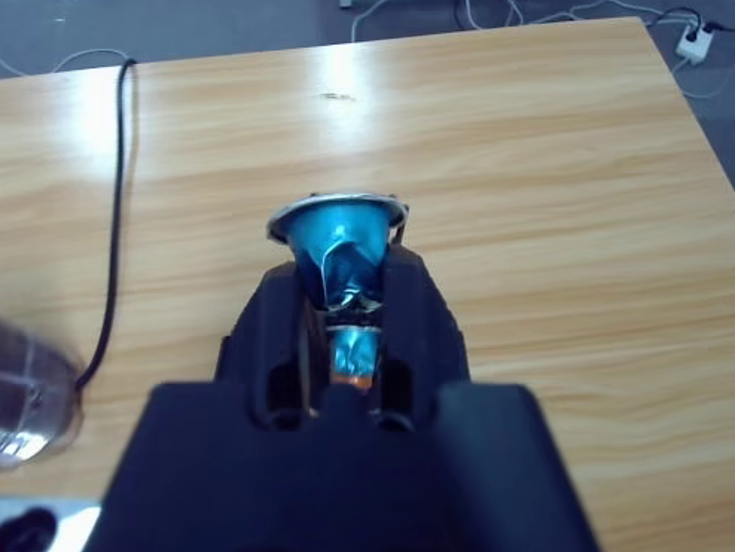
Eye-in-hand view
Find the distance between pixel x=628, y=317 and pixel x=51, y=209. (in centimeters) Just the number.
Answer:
53.5
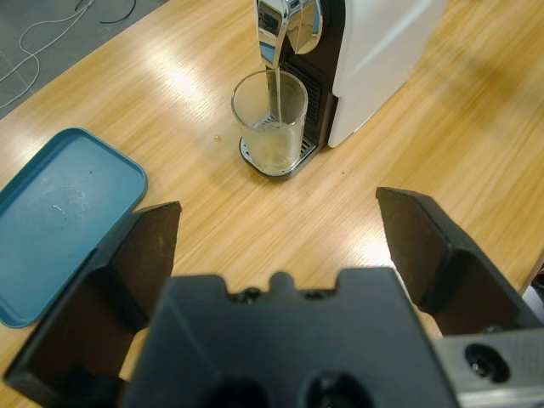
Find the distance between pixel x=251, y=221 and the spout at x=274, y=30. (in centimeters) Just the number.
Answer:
19.6
